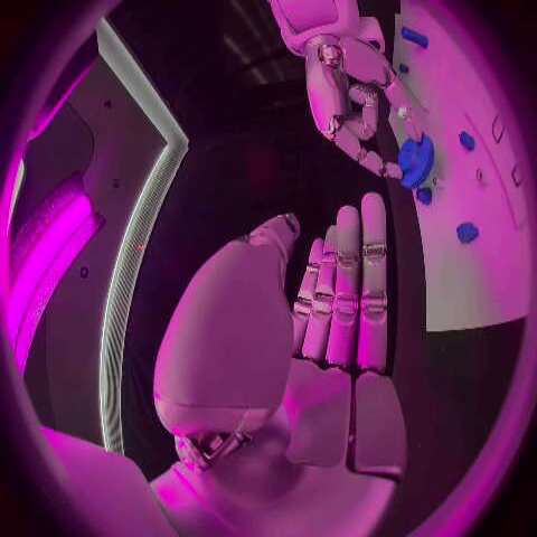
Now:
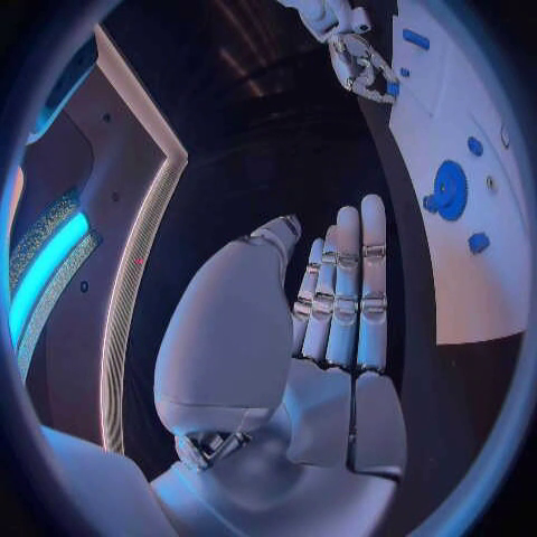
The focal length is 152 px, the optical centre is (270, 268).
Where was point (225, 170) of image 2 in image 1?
[226, 158]
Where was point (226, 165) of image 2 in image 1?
[227, 152]
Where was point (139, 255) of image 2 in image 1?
[138, 242]
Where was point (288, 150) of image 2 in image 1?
[289, 140]
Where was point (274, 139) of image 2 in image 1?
[276, 128]
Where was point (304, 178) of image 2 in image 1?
[305, 168]
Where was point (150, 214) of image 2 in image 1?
[150, 201]
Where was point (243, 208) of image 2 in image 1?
[243, 196]
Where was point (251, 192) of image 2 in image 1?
[251, 181]
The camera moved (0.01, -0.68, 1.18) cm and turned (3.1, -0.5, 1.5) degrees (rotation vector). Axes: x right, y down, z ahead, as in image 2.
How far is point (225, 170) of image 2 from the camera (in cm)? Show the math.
Match in image 1: (226, 158)
Lens distortion: too large to triangulate
Depth ≈ 107.3 cm
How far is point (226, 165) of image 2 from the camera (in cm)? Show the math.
Match in image 1: (227, 152)
Lens distortion: too large to triangulate
Depth ≈ 109.4 cm
